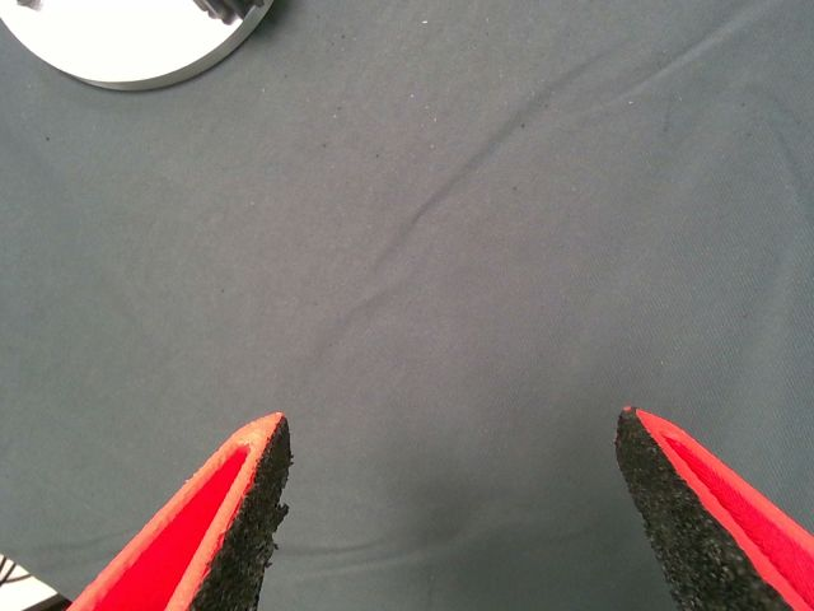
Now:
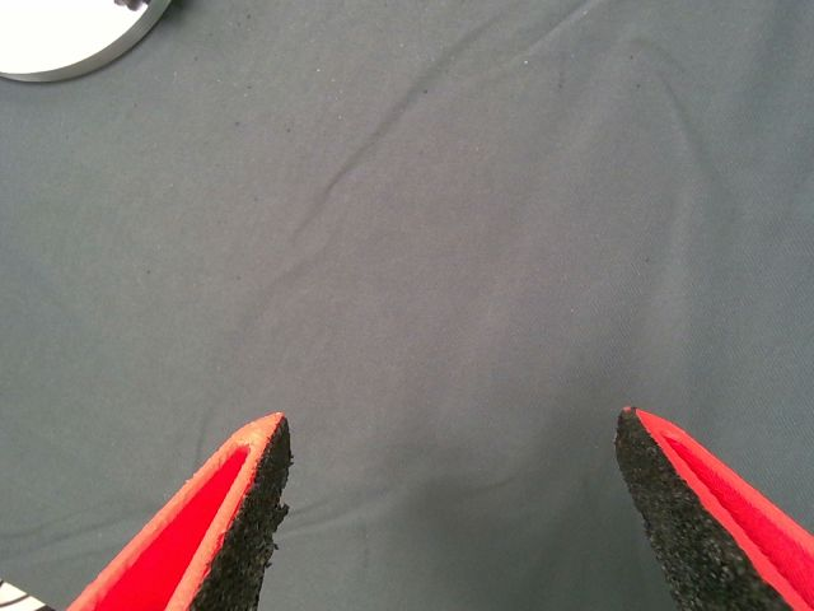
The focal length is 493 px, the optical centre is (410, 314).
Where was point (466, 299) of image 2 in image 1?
[551, 343]
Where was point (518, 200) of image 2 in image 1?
[613, 245]
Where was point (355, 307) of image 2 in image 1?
[435, 343]
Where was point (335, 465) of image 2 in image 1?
[402, 502]
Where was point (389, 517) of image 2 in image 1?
[456, 560]
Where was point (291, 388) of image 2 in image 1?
[363, 421]
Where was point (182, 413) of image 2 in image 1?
hidden
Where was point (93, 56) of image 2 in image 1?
[183, 69]
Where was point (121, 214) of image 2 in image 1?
[198, 230]
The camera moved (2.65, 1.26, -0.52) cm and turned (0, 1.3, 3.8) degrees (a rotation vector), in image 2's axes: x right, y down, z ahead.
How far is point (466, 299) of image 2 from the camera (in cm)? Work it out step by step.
Match in image 1: (551, 343)
Lens distortion: small
Corrected for the turn = (551, 343) rotated by (0, -1.3, -3.8) degrees = (541, 334)
Shift in x = 541 - 466 = 75 px
Pixels from centre = 541 - 410 = 131 px
Depth = (focal length · move right - pixels from centre · move ahead) / shift = (493 · 2.65 - 131 · (-0.52)) / 75 = (1306.45 - (-68.12)) / 75 = 1374.57 / 75 = 18.3 cm
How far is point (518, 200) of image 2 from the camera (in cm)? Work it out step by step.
Match in image 1: (613, 245)
Lens distortion: small
Corrected for the turn = (613, 245) rotated by (0, -1.3, -3.8) degrees = (595, 233)
Shift in x = 595 - 518 = 77 px
Pixels from centre = 595 - 410 = 185 px
Depth = (focal length · move right - pixels from centre · move ahead) / shift = (493 · 2.65 - 185 · (-0.52)) / 77 = (1306.45 - (-96.2)) / 77 = 1402.65 / 77 = 18.2 cm
